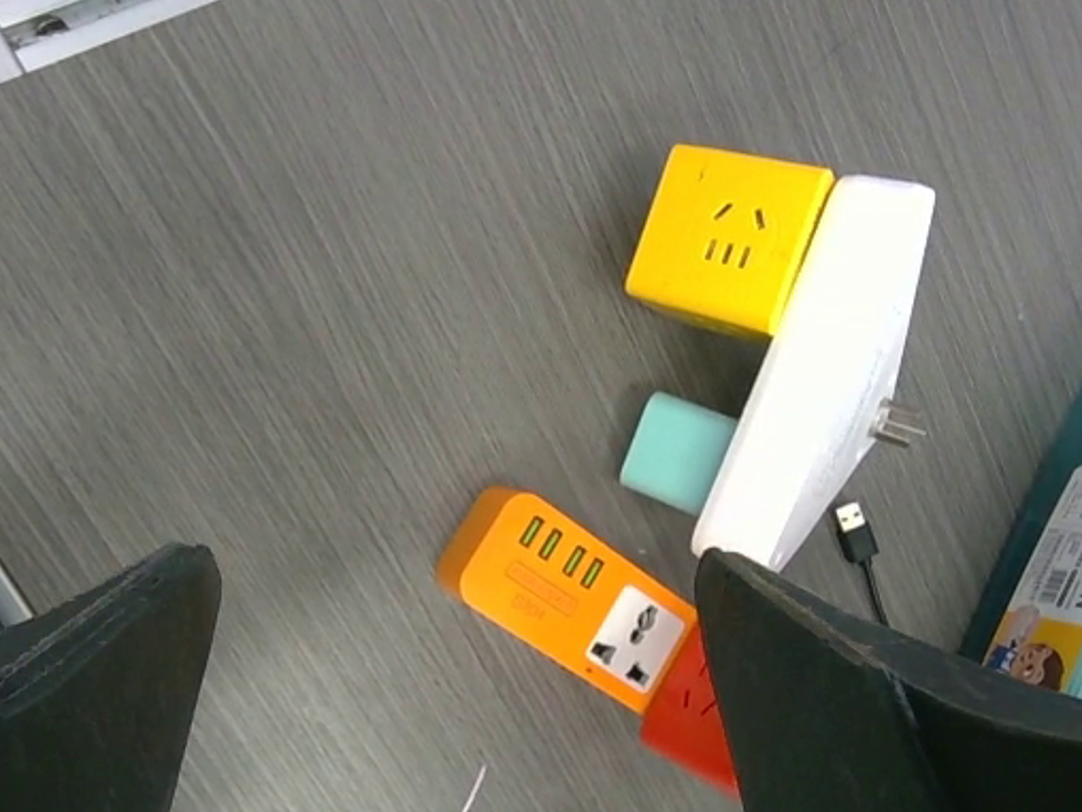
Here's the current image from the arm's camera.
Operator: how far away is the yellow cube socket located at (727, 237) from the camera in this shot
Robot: 11.8 in
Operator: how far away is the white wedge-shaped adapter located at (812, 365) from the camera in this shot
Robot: 11.4 in
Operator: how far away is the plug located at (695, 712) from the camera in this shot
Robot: 12.5 in
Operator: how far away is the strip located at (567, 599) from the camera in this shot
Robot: 12.8 in
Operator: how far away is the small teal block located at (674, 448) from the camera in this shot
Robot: 13.1 in
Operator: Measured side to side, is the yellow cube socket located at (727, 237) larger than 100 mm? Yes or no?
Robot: no
